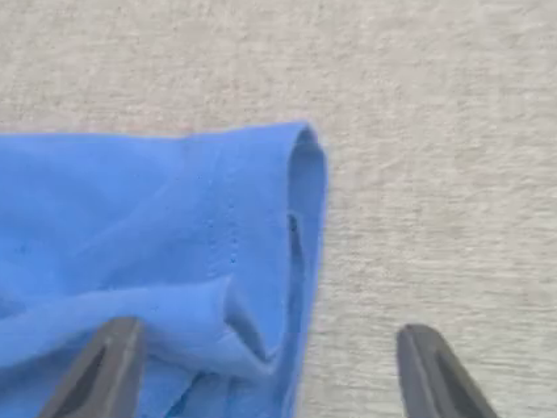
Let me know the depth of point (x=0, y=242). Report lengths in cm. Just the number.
15.7
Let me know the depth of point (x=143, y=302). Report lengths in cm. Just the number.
12.5
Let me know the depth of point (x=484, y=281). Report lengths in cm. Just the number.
14.5
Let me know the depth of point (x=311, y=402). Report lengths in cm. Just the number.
14.0
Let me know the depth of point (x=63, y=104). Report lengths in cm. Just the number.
19.1
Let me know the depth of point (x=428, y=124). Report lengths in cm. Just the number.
16.6
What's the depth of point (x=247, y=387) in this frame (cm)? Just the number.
13.2
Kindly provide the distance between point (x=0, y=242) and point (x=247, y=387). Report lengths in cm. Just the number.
7.3
